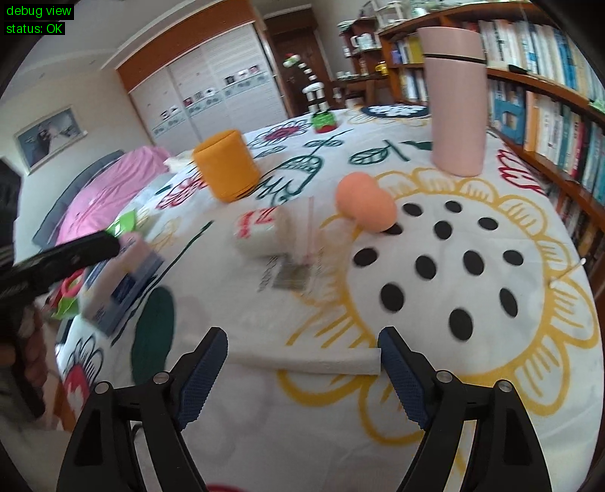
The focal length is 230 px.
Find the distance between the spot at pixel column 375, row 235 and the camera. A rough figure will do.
171mm.

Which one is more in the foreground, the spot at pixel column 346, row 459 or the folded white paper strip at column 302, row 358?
The spot at pixel column 346, row 459.

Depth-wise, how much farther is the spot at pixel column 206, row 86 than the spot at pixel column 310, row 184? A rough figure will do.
2216mm.

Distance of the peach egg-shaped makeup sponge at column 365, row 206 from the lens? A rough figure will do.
162mm.

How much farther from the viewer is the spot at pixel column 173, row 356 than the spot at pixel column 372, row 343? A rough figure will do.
32mm.

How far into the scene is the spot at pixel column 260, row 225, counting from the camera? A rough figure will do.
165mm.

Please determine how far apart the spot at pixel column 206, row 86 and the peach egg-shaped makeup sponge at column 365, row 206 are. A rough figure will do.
3818mm.

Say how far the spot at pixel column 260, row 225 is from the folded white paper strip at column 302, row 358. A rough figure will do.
97mm.

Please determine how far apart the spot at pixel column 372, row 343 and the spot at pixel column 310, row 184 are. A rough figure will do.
192mm.

